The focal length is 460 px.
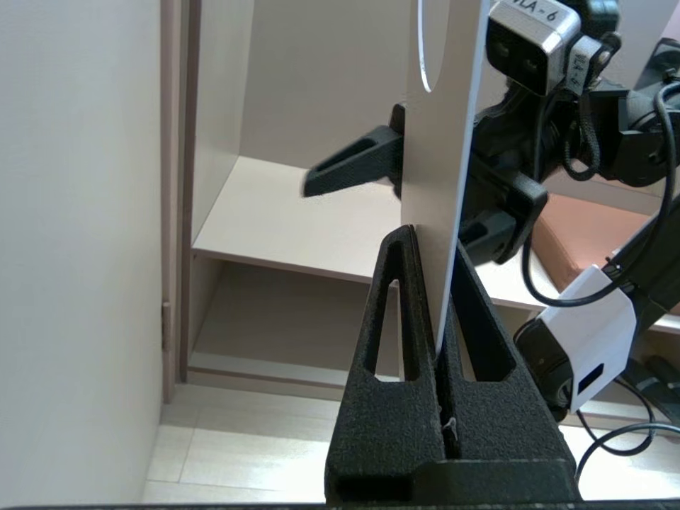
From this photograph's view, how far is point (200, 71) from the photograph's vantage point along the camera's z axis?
0.766 meters

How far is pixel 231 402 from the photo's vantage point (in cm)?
109.1

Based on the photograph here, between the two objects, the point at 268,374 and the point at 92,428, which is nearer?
the point at 92,428

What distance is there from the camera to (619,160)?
0.324 metres

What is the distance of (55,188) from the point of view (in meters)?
0.403

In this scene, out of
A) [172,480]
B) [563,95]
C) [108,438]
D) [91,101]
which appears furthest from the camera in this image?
[172,480]

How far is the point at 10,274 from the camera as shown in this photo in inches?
13.56

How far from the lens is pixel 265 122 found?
1192 millimetres

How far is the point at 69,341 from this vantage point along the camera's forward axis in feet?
1.507

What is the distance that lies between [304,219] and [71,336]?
0.648 metres

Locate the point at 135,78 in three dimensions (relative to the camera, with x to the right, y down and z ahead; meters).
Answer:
(-0.244, -0.213, 0.582)

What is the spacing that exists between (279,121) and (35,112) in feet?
2.824

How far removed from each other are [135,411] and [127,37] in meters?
0.556

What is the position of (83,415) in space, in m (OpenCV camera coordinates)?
(-0.275, 0.174, 0.520)

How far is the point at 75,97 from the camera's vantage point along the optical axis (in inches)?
16.69

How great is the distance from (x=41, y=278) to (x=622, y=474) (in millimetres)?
1345

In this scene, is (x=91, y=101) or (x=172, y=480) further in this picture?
(x=172, y=480)

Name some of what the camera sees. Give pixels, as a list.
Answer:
- sign [435,155]
